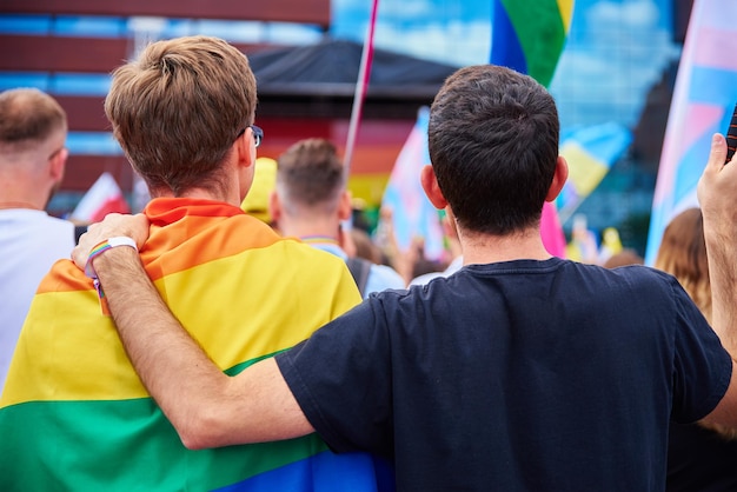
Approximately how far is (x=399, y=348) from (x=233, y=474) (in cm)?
42

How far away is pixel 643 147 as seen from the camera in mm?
49688

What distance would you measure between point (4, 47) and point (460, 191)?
1248 inches

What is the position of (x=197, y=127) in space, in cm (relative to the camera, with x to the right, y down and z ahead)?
(-37, -25, 184)

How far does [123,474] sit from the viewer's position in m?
1.71

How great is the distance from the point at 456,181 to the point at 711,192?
62 cm

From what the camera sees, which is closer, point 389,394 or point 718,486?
point 389,394

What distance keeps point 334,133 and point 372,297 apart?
17.6 m

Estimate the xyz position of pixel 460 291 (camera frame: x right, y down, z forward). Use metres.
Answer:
(0.18, 0.09, 1.69)

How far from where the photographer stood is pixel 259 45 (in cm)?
2922

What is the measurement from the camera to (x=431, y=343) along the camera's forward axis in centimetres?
163

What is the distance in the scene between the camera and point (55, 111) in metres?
3.12

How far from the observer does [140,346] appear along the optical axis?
1.68 m

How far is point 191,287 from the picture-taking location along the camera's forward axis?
5.84ft

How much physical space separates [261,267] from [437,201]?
1.31ft

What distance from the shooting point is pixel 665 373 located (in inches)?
66.8

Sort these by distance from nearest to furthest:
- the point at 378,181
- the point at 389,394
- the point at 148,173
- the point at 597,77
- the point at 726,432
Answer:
1. the point at 389,394
2. the point at 148,173
3. the point at 726,432
4. the point at 378,181
5. the point at 597,77

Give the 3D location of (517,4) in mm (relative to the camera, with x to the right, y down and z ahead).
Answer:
(529, -859, 3047)

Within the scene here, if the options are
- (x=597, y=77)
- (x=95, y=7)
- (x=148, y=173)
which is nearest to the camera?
(x=148, y=173)

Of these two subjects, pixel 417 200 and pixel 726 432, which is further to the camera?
pixel 417 200

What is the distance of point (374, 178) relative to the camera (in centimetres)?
1959

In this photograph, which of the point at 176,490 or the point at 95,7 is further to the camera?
the point at 95,7

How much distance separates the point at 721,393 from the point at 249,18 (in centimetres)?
2939
